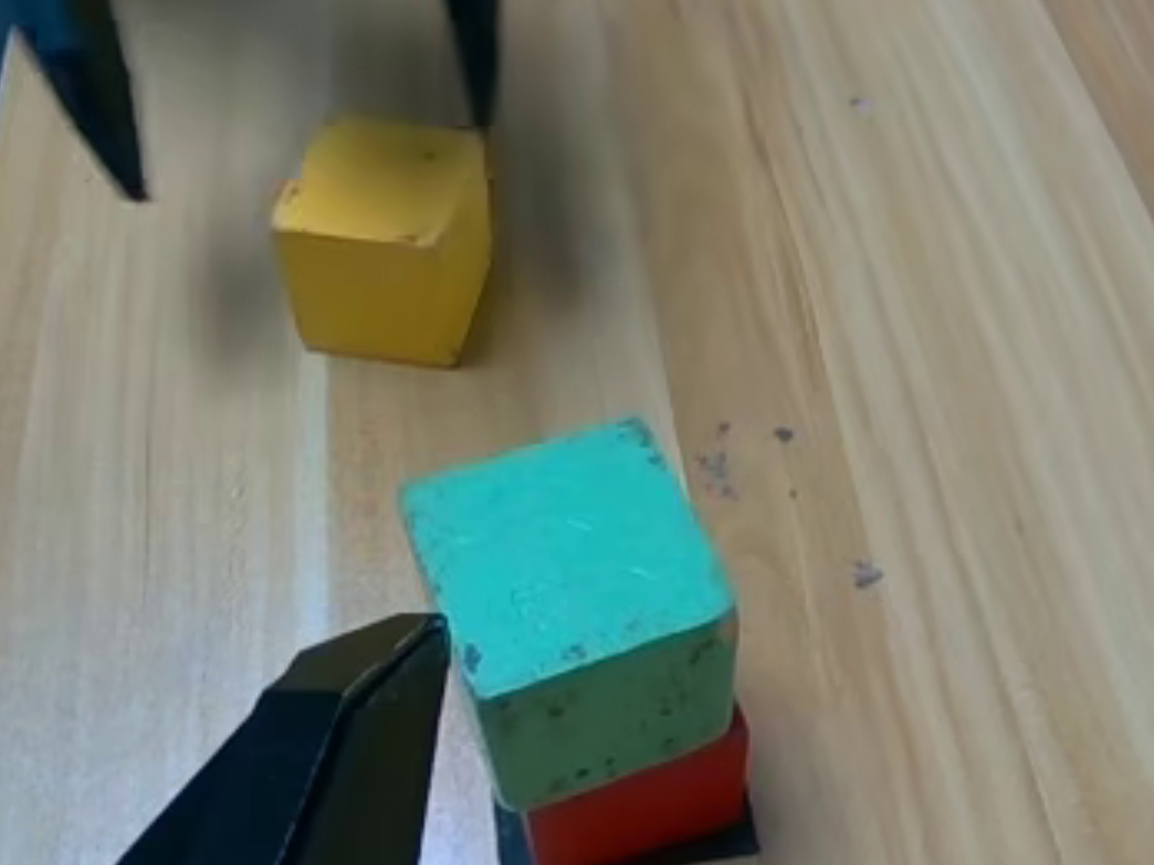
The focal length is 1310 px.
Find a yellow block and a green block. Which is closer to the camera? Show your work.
Yellow block: at (383, 213), depth: about 29.3 cm
Green block: at (575, 578), depth: about 19.5 cm
Compare the depths: 19.5 < 29.3
Closer to the camera: green block
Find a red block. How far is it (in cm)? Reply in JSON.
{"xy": [684, 800], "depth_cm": 23.7}
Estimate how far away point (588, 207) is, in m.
0.35
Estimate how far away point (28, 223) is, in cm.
34.2
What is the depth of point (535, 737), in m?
0.20
